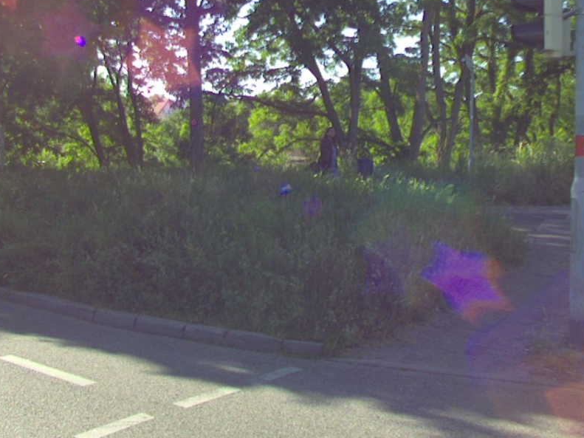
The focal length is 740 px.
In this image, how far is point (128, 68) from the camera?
115 ft

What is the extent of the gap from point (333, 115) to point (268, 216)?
70.9ft

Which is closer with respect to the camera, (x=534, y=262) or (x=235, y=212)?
(x=235, y=212)

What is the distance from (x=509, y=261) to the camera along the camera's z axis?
27.7 ft

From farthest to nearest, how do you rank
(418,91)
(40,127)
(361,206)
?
(40,127) → (418,91) → (361,206)

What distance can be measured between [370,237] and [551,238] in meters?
4.03

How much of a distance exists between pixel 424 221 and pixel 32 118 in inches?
1138

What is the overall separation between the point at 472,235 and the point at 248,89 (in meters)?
21.8

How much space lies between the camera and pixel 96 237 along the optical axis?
740 centimetres

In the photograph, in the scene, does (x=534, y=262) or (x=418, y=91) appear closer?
(x=534, y=262)

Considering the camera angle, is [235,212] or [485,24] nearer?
[235,212]

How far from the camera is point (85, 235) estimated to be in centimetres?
753

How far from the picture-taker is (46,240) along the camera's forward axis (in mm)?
7668

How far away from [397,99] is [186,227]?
24900 mm

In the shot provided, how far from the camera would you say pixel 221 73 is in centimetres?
2816

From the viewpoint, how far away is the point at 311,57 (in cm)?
2534

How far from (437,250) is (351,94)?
2107 cm

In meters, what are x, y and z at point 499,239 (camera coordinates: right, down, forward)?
(2.27, 0.20, 8.52)

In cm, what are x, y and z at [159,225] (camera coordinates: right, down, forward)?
(-132, 7, 725)

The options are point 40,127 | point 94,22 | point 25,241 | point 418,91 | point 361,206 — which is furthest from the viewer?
point 40,127

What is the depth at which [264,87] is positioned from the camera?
106 ft

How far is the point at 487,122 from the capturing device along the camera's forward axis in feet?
132

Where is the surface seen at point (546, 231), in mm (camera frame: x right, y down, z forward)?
(3462, 138, 10609)
